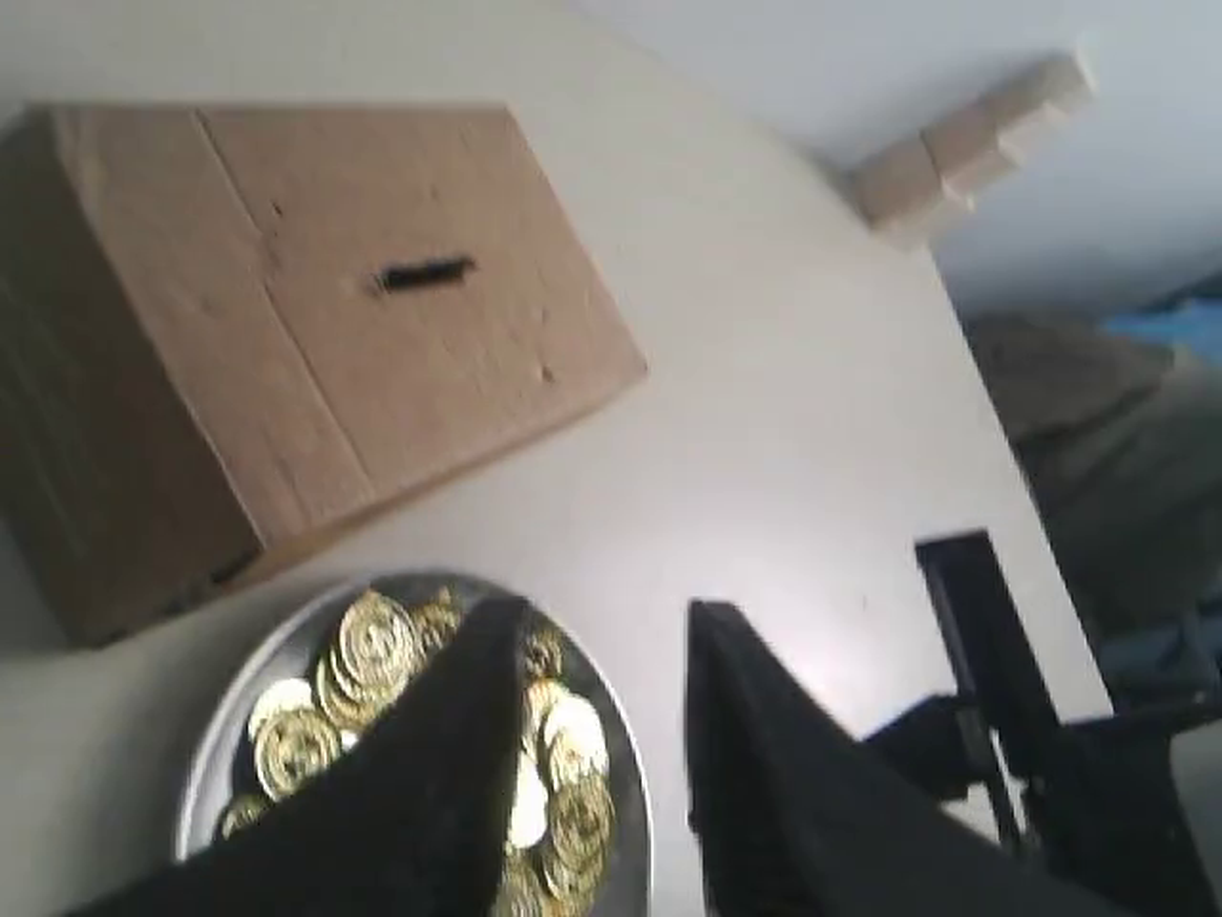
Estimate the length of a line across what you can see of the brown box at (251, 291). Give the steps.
Real size ≈ 12.8 cm
Edge pixels: (161, 110), (362, 514)
Size in the image = √((362 - 161)² + (514 - 110)²) = 451 px
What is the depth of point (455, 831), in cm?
7.2
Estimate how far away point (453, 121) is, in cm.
36.1
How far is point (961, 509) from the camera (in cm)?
81.0
